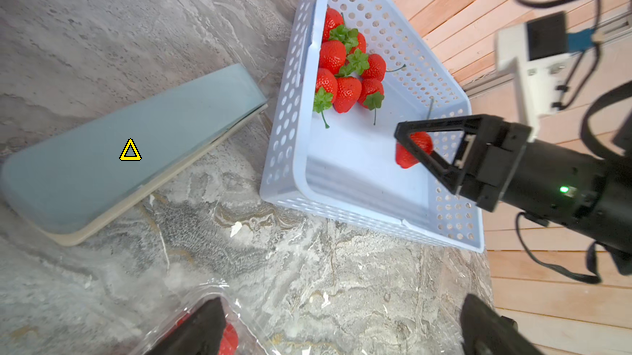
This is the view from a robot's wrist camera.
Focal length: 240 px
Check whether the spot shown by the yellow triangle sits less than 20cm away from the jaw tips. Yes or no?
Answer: yes
